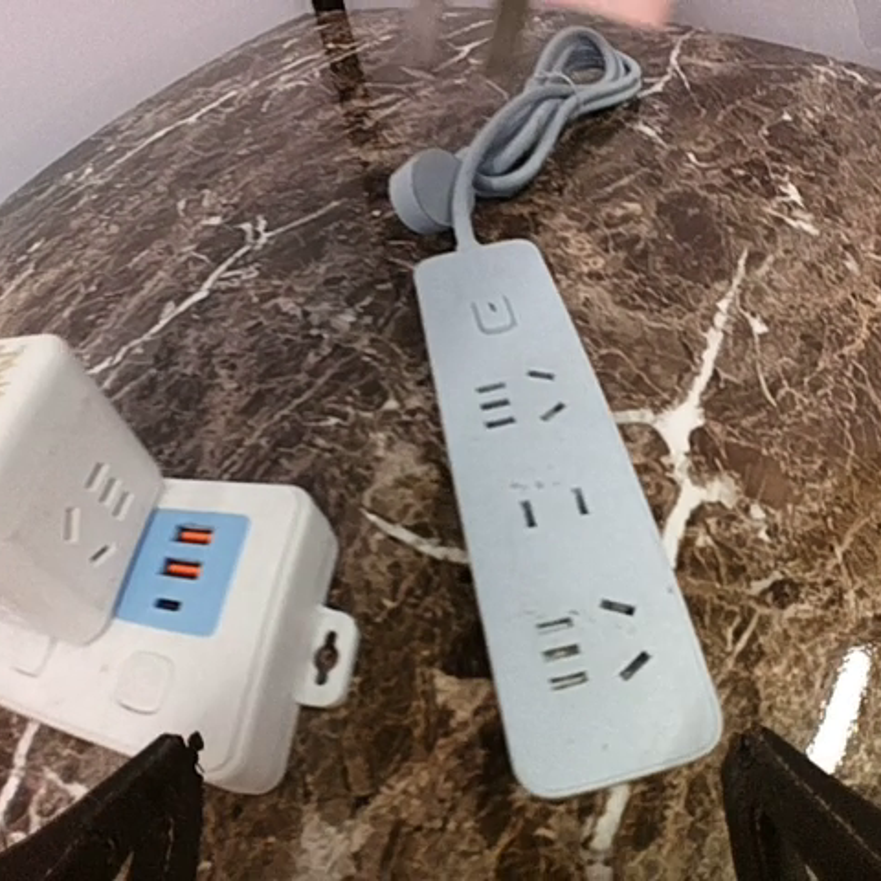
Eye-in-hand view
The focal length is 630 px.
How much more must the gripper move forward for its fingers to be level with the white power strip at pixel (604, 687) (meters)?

0.027

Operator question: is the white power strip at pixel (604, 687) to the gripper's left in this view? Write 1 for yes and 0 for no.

0

